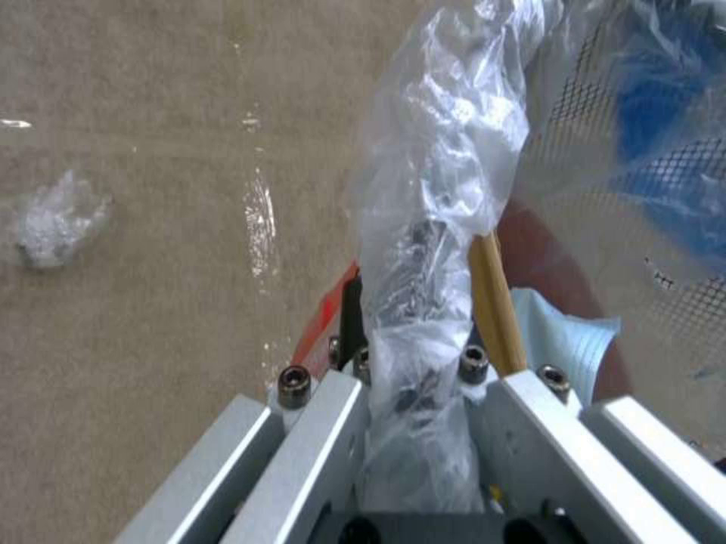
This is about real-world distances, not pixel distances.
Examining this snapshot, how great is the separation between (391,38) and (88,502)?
815 mm

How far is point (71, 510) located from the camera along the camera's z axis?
349 mm

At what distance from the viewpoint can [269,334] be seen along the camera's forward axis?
1.591 ft

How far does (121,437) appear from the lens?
1.256 ft

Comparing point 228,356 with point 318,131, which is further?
point 318,131

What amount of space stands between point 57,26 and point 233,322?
0.397 meters

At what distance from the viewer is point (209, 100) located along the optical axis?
0.564 meters

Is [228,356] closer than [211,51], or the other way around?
[228,356]

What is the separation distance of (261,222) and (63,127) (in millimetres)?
255

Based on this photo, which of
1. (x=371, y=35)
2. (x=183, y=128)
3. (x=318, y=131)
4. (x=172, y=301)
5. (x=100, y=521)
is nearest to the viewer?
(x=100, y=521)

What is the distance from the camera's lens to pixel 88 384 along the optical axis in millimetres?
385

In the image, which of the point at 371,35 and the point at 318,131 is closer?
the point at 318,131

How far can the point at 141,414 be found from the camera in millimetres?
396

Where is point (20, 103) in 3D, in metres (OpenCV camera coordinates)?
(-0.419, -0.156, 0.450)

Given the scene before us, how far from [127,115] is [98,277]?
0.605 ft

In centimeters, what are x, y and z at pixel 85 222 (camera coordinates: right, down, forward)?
(-30.3, -4.1, 40.2)

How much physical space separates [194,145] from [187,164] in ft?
0.090

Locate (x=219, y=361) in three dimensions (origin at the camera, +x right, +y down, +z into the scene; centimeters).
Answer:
(-17.3, 8.2, 44.7)

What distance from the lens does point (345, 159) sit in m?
0.646

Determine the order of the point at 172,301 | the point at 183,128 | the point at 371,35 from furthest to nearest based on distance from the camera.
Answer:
the point at 371,35, the point at 183,128, the point at 172,301

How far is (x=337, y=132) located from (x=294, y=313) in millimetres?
273

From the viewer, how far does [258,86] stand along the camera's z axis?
0.612 metres

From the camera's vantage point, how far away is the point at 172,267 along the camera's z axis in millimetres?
459
